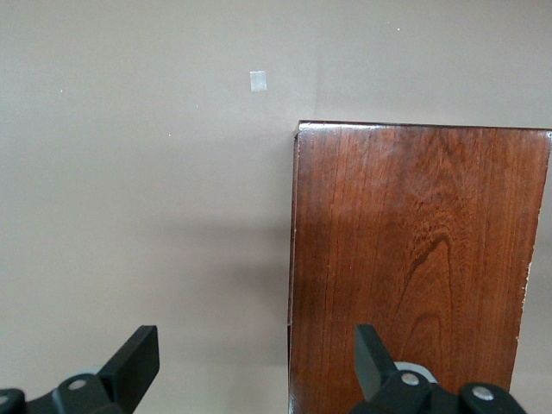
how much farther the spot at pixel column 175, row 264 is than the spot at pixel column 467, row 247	9 inches
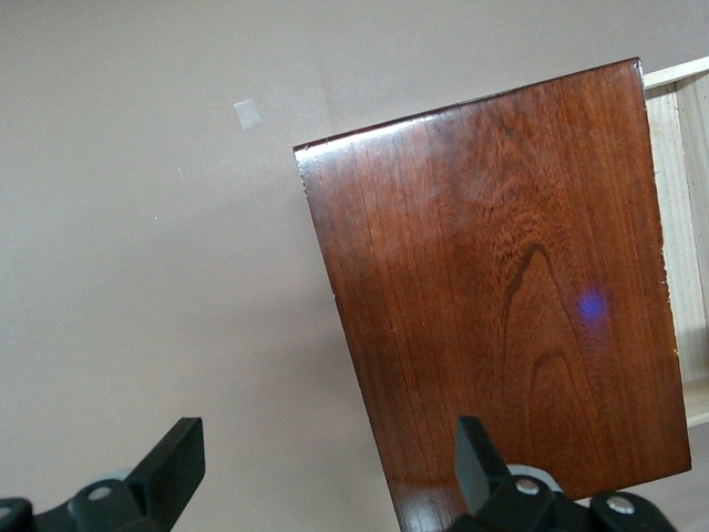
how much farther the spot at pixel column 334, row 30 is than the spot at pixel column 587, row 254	6 inches
